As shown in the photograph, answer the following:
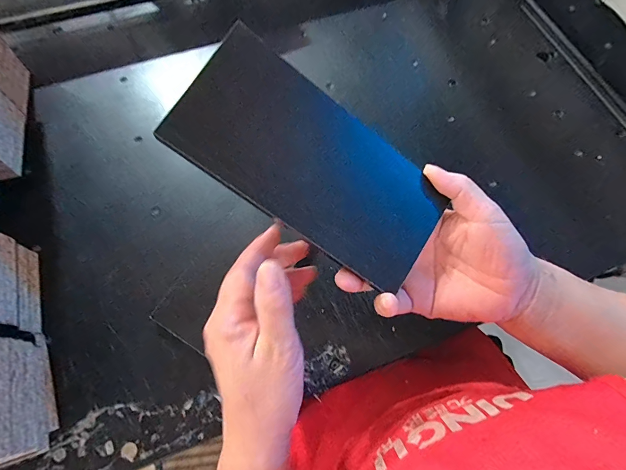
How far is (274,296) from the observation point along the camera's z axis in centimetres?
21.7

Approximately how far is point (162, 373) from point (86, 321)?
9.7cm

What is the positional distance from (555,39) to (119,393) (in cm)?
73.6

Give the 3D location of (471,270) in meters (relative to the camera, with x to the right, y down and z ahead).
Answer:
(0.117, 0.026, 0.260)

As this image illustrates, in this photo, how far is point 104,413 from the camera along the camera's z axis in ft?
1.072

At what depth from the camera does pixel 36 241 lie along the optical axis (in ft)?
1.275

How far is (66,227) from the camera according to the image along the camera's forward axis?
0.395 meters

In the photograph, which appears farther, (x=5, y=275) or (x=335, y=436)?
(x=335, y=436)

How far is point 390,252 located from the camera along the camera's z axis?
24.6 cm

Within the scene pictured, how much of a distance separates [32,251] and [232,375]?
30.2 cm

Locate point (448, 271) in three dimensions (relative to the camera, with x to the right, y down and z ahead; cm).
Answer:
(10.5, 2.8, 27.0)

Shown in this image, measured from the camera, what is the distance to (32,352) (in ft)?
1.036

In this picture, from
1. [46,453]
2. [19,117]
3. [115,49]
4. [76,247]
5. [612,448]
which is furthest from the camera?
[115,49]

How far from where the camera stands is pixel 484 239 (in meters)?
0.248

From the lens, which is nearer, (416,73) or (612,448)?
(612,448)

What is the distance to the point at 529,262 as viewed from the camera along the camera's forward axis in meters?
0.255

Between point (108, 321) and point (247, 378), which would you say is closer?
point (247, 378)

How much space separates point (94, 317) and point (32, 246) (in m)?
0.116

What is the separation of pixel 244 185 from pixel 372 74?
465 mm

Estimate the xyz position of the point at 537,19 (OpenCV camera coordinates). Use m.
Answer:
(0.348, -0.333, 0.544)

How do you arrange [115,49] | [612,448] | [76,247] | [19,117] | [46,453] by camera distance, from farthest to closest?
[115,49], [19,117], [76,247], [46,453], [612,448]

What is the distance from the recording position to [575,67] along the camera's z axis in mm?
515
